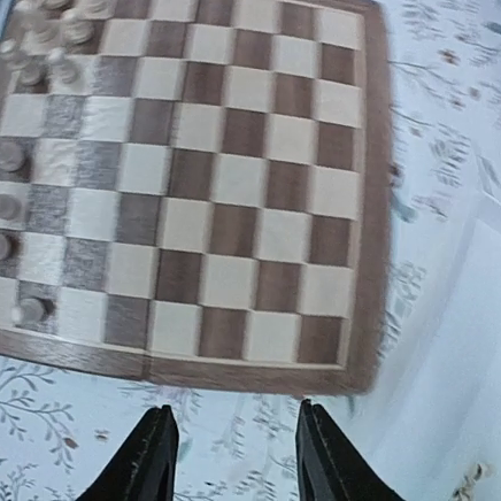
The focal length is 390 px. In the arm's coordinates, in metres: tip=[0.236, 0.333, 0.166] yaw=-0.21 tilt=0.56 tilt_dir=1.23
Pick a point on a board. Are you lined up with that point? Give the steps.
Board: at (200, 236)
Where the gripper would land: (215, 338)
Gap right in the image ≈ -0.008 m
Gap up in the image ≈ 0.061 m
Image right, in the arm's axes = (cos(yaw), sin(yaw)) = (cos(-0.21), sin(-0.21)) = (0.978, -0.208)
Image up, in the arm's axes = (-sin(yaw), cos(yaw)) = (0.208, 0.978)
Move = gap right * image right + gap up * image up = -0.008 * (0.978, -0.208) + 0.061 * (0.208, 0.978) = (0.005, 0.061) m
Goal = tip + move = (0.236, 0.333) + (0.005, 0.061) = (0.241, 0.394) m
Distance to move = sqrt(0.005^2 + 0.061^2) = 0.061 m
Lined up (within 0.02 m)? 0.061 >= 0.02, so no
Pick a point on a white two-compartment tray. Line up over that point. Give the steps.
White two-compartment tray: at (476, 377)
Where the gripper would land: (215, 338)
Gap right in the image ≈ 0.206 m
Gap up in the image ≈ -0.057 m
Image right, in the arm's axes = (cos(yaw), sin(yaw)) = (cos(-0.21), sin(-0.21)) = (0.978, -0.208)
Image up, in the arm's axes = (-sin(yaw), cos(yaw)) = (0.208, 0.978)
Move = gap right * image right + gap up * image up = 0.206 * (0.978, -0.208) + (-0.057) * (0.208, 0.978) = (0.190, -0.099) m
Goal = tip + move = (0.236, 0.333) + (0.190, -0.099) = (0.426, 0.234) m
Distance to move = sqrt(0.190^2 + (-0.099)^2) = 0.214 m
Lined up to begin with (within 0.02 m)? 0.214 >= 0.02, so no
